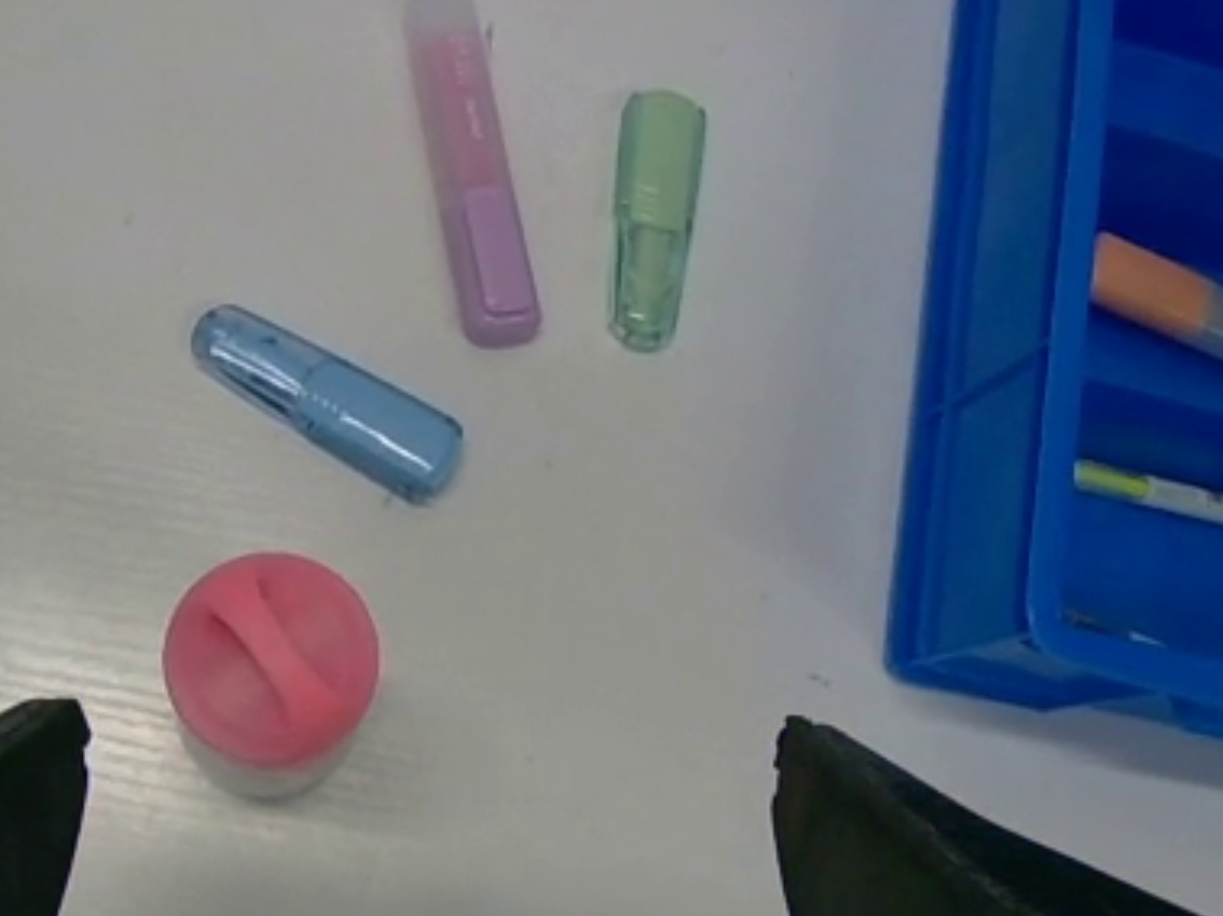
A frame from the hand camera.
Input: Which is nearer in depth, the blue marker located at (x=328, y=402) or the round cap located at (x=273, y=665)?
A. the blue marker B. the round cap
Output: B
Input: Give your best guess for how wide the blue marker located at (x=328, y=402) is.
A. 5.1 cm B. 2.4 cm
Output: B
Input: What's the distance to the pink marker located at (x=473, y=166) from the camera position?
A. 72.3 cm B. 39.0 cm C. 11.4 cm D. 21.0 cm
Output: B
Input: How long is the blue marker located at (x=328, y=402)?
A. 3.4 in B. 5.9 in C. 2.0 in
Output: A
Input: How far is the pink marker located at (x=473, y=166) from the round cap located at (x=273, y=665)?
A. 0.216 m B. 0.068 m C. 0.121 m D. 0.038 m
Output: A
